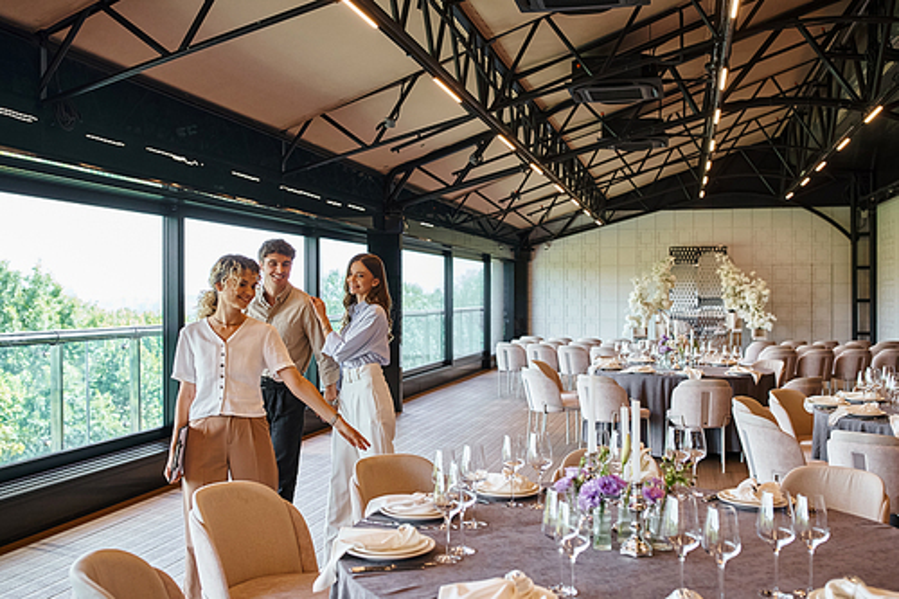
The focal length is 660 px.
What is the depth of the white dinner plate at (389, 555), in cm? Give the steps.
Edges: (348, 554), (434, 540)
Physical size ≈ 27.2 cm
Size in pixels = √((434 − 348)² + (554 − 540)²) = 87 px
Depth = focal length × physical size / size in pixels = 660 × 27.2 / 87 = 206.3 cm
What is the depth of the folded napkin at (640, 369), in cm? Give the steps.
Edges: (622, 370), (655, 370)
Physical size ≈ 37.2 cm
Size in pixels = 655 − 622 = 33 px
Depth = focal length × physical size / size in pixels = 660 × 37.2 / 33 = 744.0 cm
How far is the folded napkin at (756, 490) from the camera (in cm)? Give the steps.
Edges: (733, 490), (783, 497)
Physical size ≈ 20.1 cm
Size in pixels = √((783 − 733)² + (497 − 490)²) = 50 px
Depth = focal length × physical size / size in pixels = 660 × 20.1 / 50 = 265.3 cm
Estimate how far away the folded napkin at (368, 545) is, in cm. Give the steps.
Edges: (314, 582), (427, 539)
Physical size ≈ 38.8 cm
Size in pixels = √((427 − 314)² + (582 − 539)²) = 121 px
Depth = focal length × physical size / size in pixels = 660 × 38.8 / 121 = 211.6 cm
